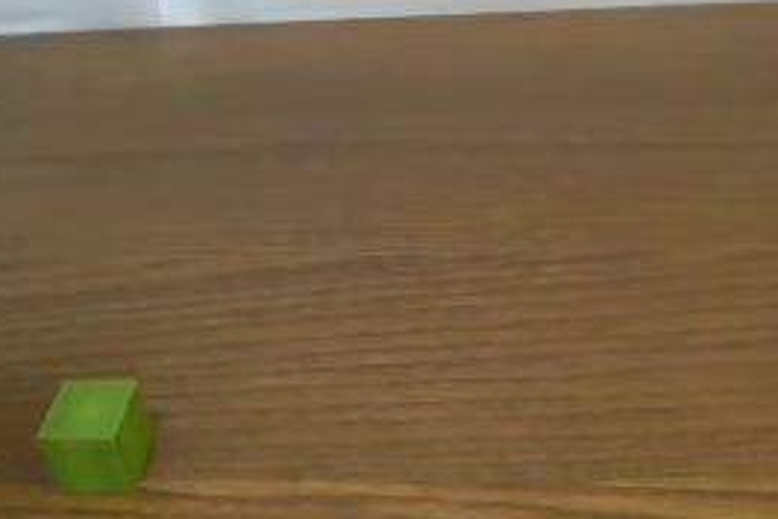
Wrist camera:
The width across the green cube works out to 3.8 centimetres.
